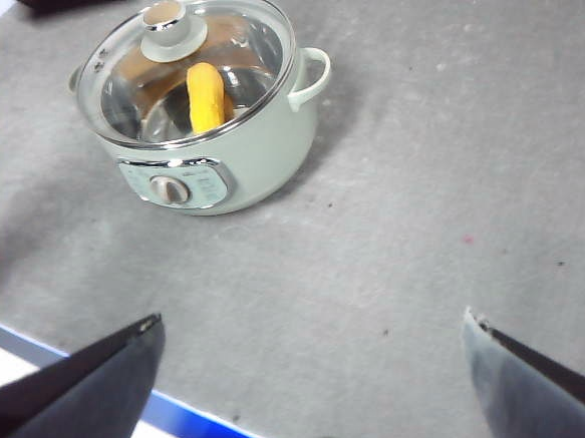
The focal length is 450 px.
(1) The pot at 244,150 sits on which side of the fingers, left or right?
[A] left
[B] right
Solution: [A]
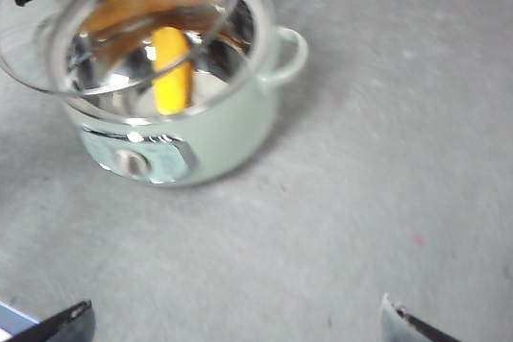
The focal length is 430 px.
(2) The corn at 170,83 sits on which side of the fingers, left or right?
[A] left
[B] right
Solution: [A]
